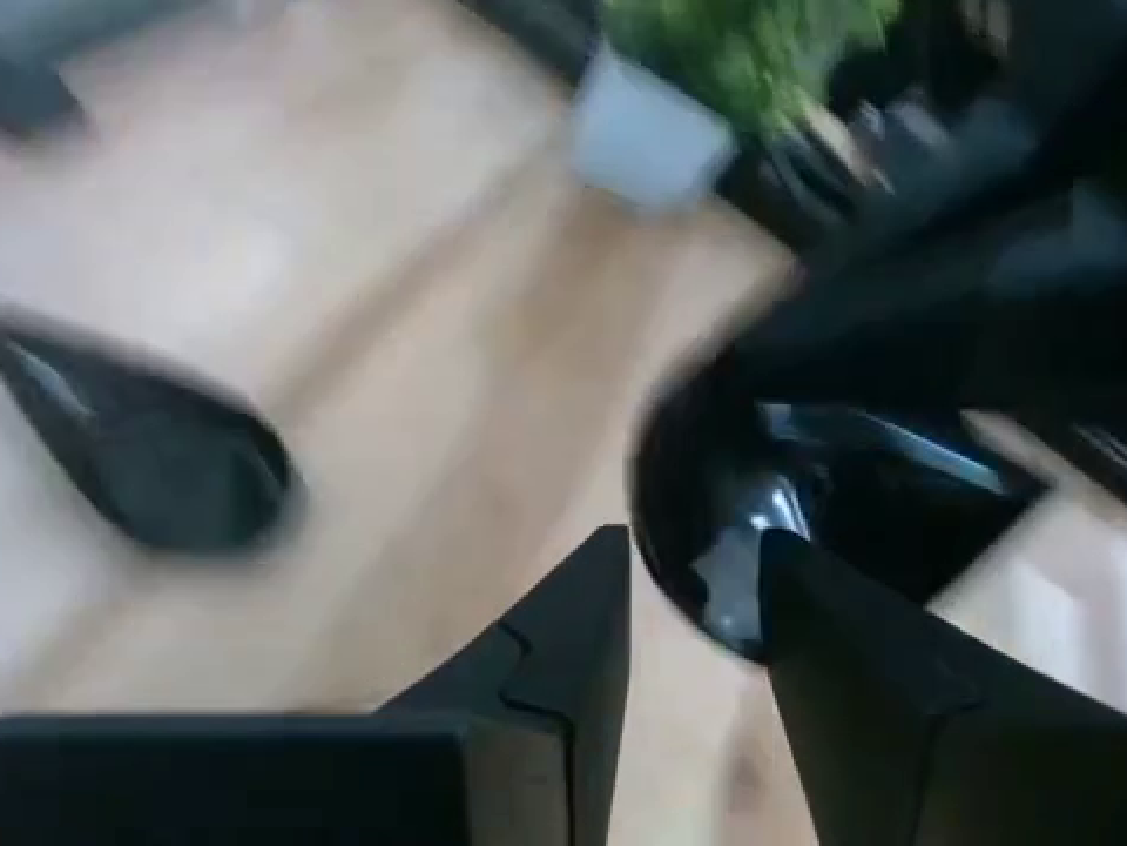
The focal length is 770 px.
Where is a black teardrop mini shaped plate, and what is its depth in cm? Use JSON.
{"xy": [170, 457], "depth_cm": 21.3}
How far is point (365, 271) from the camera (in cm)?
29.1
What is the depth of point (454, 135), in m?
0.354
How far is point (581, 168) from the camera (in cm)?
37.4
